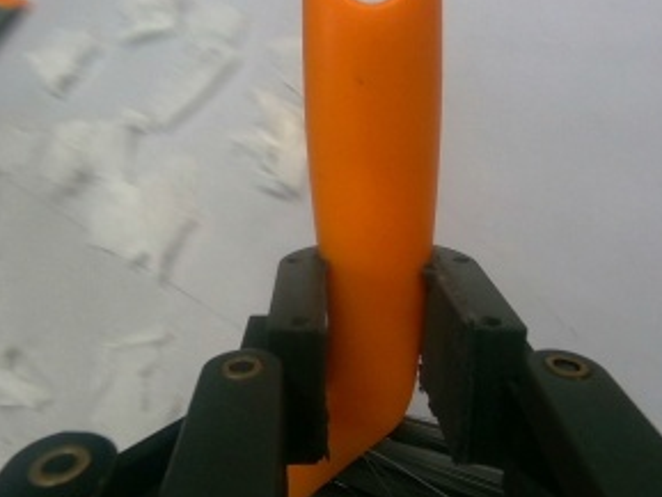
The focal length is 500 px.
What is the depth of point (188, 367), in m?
0.208
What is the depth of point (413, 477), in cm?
15.8
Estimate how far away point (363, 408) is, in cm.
10.9
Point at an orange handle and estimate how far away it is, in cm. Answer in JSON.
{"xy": [372, 44], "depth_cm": 7.9}
